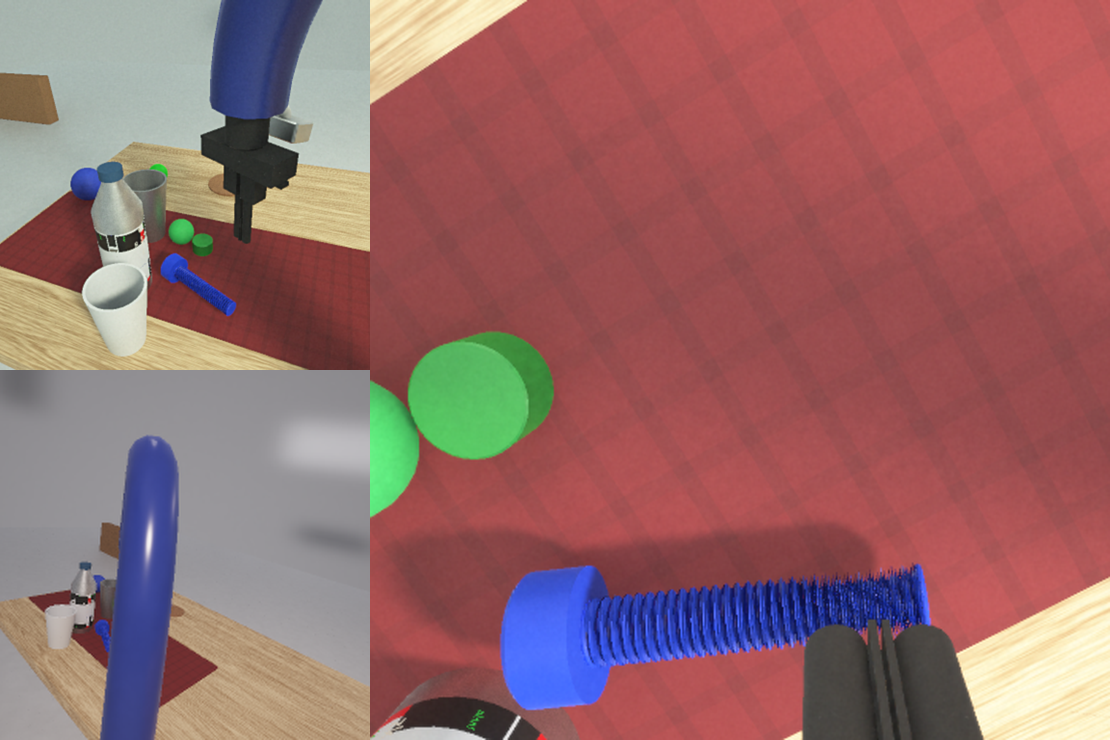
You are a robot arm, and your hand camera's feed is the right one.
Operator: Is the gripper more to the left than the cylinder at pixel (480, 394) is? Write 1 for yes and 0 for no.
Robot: 0
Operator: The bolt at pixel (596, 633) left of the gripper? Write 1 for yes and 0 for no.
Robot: 1
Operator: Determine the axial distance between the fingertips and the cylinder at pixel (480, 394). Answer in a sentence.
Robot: Ignoring sideways offset, the cylinder at pixel (480, 394) is ahead of the fingertips along the gripper's pointing direction by 81 millimetres.
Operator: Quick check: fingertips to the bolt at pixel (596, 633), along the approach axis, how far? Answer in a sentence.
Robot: The forward distance from the fingertips along the gripper's pointing direction to the bolt at pixel (596, 633) is 74 millimetres.
